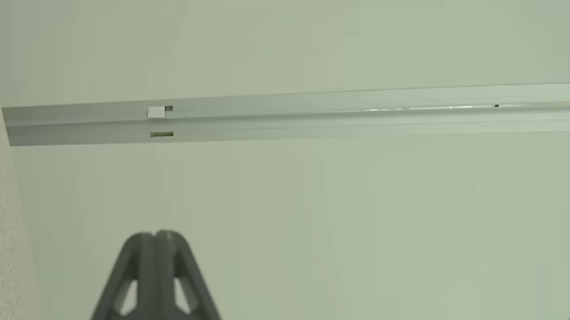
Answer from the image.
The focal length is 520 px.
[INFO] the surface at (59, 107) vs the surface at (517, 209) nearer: surface at (59, 107)
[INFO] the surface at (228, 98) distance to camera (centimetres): 77.6
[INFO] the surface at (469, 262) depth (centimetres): 96.0
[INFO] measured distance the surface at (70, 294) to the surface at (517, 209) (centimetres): 75.8
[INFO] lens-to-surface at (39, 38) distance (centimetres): 67.7
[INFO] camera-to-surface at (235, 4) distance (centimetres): 72.4
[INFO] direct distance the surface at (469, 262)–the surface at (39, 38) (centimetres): 77.7
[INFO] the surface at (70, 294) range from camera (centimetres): 87.0
